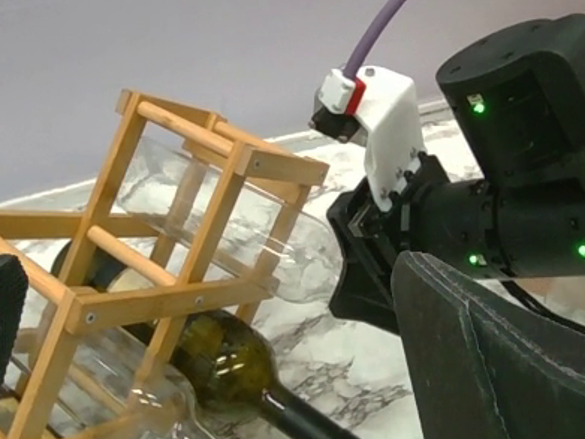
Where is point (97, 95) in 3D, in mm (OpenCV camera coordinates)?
(-215, -137, 695)

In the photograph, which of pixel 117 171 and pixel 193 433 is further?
pixel 117 171

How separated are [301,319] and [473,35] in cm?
41.5

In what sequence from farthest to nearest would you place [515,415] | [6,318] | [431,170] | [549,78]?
[431,170] → [549,78] → [6,318] → [515,415]

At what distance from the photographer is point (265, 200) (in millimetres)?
534

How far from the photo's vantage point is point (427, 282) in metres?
0.130

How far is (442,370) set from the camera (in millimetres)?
123

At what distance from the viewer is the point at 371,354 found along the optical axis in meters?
0.597

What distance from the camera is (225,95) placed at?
0.745 m

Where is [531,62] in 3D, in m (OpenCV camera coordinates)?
(0.097, -0.064, 0.269)

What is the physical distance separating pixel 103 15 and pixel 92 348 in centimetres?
36.9

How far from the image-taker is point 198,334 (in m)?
0.491

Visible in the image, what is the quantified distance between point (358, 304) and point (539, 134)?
0.613 ft

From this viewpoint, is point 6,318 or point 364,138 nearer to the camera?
point 6,318

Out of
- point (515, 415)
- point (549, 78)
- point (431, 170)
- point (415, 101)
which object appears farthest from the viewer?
point (431, 170)

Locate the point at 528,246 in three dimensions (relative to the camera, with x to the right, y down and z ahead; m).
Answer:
(0.111, 0.012, 0.316)

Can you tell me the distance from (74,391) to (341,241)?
0.202m

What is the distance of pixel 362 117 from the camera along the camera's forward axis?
351 millimetres

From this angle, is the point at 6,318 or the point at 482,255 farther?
the point at 482,255

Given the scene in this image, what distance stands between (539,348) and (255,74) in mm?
674

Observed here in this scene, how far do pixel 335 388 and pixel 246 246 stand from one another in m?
0.156

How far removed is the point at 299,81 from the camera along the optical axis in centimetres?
76.3

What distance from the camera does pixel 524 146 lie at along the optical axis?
0.294 m
